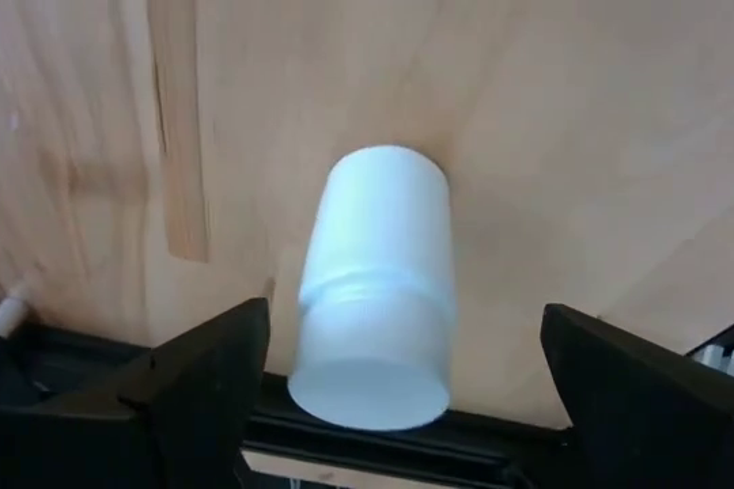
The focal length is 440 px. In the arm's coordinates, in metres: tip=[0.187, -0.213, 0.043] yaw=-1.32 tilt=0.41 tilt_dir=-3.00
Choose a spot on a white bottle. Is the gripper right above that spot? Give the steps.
White bottle: at (375, 294)
Going straight down, the gripper lands at: (412, 324)
Offset right in the image ≈ -0.009 m
Offset up in the image ≈ 0.018 m
Image right, in the arm's axes = (cos(yaw), sin(yaw)) = (cos(-1.32), sin(-1.32)) = (0.248, -0.969)
Image up, in the arm's axes = (-sin(yaw), cos(yaw)) = (0.969, 0.248)
Move = offset right * image right + offset up * image up = -0.009 * (0.248, -0.969) + 0.018 * (0.969, 0.248) = (0.015, 0.013) m
Target = tip + move = (0.187, -0.213) + (0.015, 0.013) = (0.202, -0.200) m
Length of the move = sqrt(0.015^2 + 0.013^2) = 0.01985 m
Lined up (within 0.02 m)? 0.01985 < 0.02, so yes
